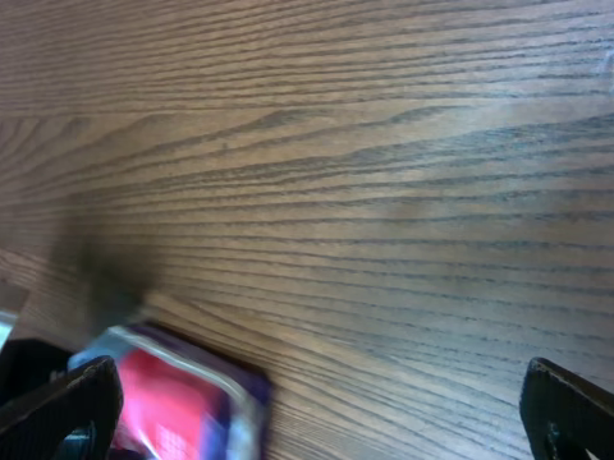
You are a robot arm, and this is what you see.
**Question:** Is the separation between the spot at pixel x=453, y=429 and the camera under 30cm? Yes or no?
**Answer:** Yes.

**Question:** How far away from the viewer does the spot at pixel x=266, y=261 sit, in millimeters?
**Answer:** ~235mm.

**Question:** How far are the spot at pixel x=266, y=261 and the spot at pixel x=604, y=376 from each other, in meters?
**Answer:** ~0.164m.

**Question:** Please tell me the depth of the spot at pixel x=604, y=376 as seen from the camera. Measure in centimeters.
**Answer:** ~15.6cm.

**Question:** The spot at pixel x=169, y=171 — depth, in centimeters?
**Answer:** ~26.3cm.

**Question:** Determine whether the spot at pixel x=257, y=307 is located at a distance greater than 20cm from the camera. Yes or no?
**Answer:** Yes.

